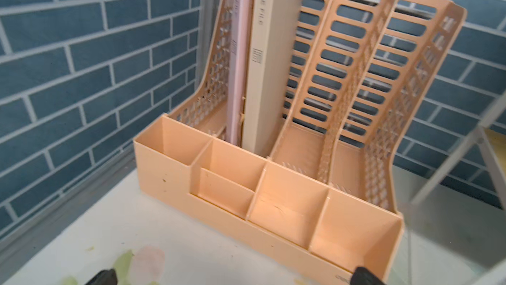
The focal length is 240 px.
Straight-line range from the fingertips to the organizer at (306, 202): 24.1 centimeters.
